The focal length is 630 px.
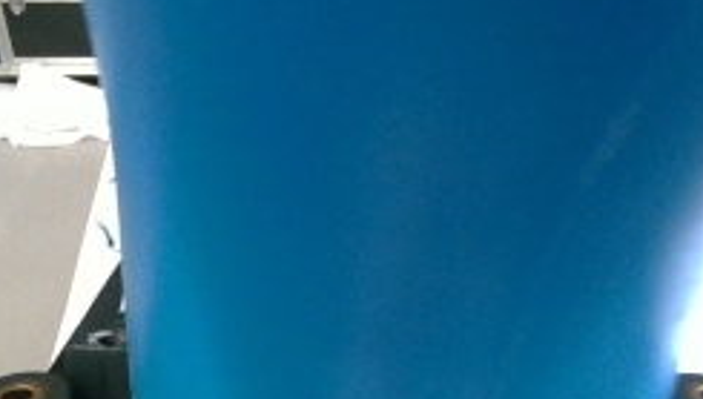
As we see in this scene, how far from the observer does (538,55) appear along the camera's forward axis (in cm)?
4.0

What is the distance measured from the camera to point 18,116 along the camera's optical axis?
163.9 cm

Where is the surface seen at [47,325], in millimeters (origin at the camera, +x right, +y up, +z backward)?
(-567, -234, -1088)

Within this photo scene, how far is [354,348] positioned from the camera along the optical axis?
0.05 meters

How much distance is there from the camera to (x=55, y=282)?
1184mm

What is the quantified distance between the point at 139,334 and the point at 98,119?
1.75 metres

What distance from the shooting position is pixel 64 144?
1.62 metres

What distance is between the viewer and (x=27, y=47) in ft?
5.54

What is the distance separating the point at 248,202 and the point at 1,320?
1.25 meters

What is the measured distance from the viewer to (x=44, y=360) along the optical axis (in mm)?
1026

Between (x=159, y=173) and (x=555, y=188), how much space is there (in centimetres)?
2.8

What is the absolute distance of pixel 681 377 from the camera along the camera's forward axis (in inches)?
3.24

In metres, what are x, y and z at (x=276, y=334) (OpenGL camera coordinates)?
(-0.006, -0.011, -0.049)

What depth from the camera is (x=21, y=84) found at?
5.469 feet

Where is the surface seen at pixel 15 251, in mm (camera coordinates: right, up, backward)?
(-720, -108, -1255)

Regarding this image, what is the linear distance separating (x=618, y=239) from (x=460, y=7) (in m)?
0.02
